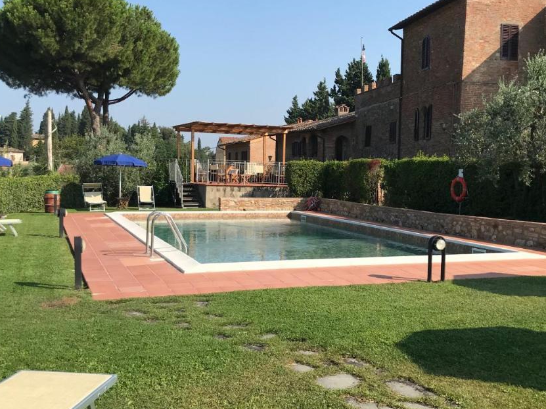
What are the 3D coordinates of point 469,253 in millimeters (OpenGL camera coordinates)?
(4435, -1097, -11907)

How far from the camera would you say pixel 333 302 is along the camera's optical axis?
241 inches

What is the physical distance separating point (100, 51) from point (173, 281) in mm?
22495

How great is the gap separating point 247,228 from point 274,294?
1170 centimetres

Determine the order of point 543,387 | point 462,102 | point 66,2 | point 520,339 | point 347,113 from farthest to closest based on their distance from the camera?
1. point 347,113
2. point 66,2
3. point 462,102
4. point 520,339
5. point 543,387

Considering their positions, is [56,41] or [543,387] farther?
[56,41]

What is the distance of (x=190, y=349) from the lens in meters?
4.41

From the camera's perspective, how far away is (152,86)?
30.7 metres

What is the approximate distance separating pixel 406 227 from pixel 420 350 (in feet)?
39.3

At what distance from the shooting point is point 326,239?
50.4 ft

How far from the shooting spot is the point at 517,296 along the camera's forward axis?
6.55m

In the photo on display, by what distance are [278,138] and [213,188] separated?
48.1 ft

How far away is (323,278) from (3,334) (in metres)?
4.17

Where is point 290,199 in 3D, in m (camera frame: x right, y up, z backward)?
(0.76, 0.23, -23.37)

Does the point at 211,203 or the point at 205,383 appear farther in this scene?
the point at 211,203

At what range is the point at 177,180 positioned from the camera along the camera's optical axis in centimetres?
2412

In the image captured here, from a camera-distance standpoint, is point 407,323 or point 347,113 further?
point 347,113

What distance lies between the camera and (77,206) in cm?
2289

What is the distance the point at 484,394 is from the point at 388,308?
7.69 feet

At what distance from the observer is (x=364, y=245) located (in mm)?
13759

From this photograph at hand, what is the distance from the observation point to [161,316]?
219 inches

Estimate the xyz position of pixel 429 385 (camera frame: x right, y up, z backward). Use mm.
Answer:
(1084, -1256, -3664)

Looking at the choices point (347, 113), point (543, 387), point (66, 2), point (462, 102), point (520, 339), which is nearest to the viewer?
point (543, 387)
